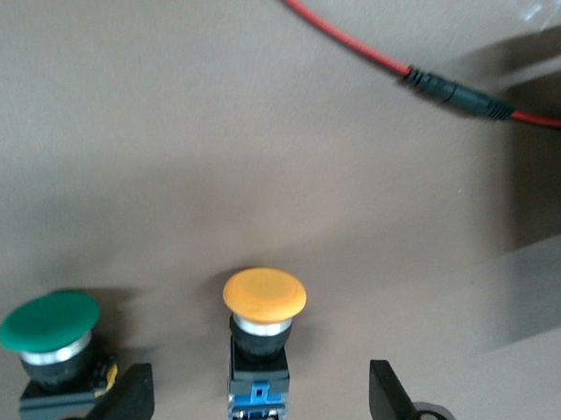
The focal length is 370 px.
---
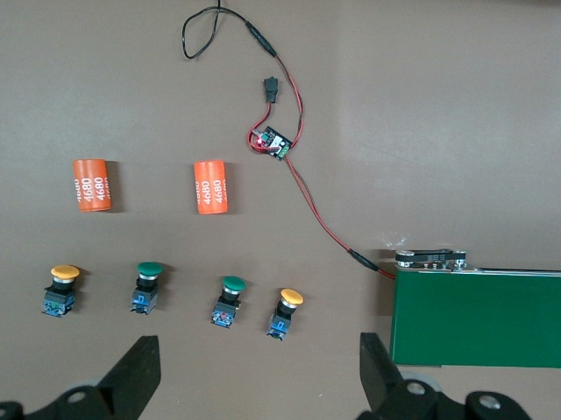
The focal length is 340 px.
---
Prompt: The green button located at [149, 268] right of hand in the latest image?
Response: no

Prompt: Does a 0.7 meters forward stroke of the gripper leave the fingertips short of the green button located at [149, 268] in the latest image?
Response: no

